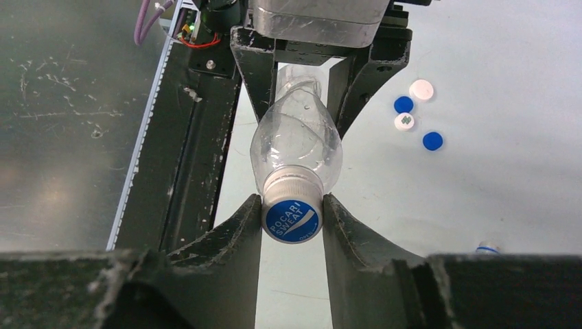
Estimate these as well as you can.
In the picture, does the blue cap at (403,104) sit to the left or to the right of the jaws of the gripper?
right
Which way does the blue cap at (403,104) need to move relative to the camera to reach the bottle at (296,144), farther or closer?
closer
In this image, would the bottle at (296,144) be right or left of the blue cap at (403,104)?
left
